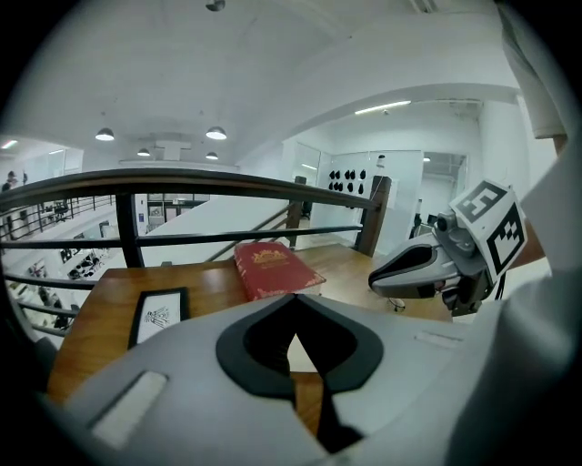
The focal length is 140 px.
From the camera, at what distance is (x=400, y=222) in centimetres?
247.4

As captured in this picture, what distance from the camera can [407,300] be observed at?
303mm

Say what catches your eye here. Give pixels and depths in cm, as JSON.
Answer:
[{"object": "case", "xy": [302, 354], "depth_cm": 17.6}]

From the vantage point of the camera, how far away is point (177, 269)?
0.318 m

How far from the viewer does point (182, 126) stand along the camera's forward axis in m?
2.965

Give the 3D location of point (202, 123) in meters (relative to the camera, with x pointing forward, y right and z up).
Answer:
(3.048, -2.689, 3.211)

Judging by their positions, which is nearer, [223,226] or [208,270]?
[208,270]

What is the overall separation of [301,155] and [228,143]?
121.30 inches

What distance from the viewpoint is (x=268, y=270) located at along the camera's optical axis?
330 mm

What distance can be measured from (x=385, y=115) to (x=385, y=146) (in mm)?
771

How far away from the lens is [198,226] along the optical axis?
5.232ft

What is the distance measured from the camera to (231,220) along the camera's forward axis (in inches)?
73.56

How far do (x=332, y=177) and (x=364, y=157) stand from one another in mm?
1120

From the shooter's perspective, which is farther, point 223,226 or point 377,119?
point 377,119

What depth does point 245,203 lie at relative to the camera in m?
2.036

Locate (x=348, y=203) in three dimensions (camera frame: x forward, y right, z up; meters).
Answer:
(0.833, 0.364, 0.172)

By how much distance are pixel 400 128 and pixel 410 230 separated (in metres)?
2.230

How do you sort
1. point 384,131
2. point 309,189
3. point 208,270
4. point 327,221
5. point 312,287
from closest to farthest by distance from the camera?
point 312,287
point 208,270
point 309,189
point 384,131
point 327,221
